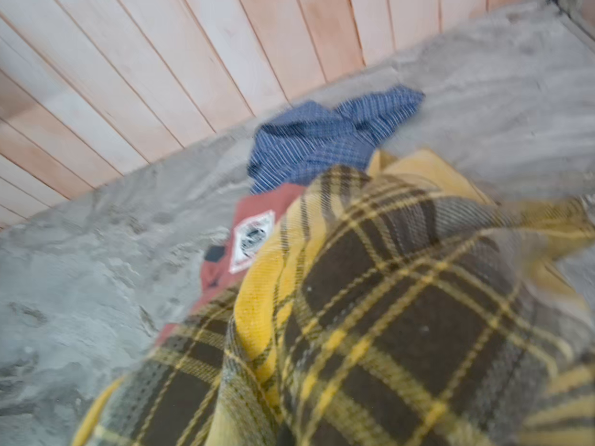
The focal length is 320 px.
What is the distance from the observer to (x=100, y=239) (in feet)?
1.760

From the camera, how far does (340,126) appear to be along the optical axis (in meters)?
0.381

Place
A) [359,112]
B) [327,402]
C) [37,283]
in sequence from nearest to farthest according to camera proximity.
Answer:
1. [327,402]
2. [359,112]
3. [37,283]

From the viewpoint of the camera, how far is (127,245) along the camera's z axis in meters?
0.502

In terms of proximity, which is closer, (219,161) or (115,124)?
(219,161)

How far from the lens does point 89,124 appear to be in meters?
0.552

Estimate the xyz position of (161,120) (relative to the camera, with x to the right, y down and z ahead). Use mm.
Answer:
(-227, -162, 554)

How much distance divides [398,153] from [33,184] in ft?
2.202

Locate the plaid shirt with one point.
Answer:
(376,328)

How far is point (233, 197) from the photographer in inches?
18.07

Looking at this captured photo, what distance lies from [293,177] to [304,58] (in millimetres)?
236

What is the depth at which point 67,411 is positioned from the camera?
15.62 inches

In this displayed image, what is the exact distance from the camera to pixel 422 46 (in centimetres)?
45.4

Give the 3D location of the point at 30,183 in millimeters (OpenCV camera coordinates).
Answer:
(-503, -70, 637)

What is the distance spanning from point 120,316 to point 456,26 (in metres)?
0.596

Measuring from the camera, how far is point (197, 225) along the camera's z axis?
461 millimetres

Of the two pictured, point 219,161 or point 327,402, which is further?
point 219,161

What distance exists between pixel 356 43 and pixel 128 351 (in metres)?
0.502
